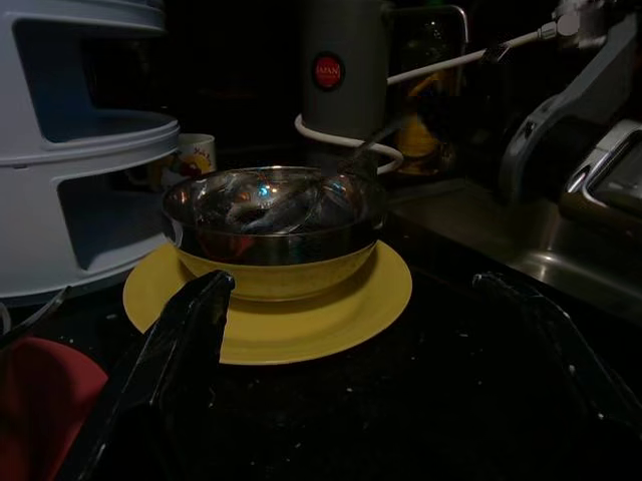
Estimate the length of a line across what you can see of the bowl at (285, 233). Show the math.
Real size ≈ 14.6 cm
Edges: (165, 233), (378, 233)
Size in pixels = 378 − 165 = 213 px
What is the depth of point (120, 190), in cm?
49.3
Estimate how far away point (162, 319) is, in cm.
8.1
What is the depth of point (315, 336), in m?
0.27
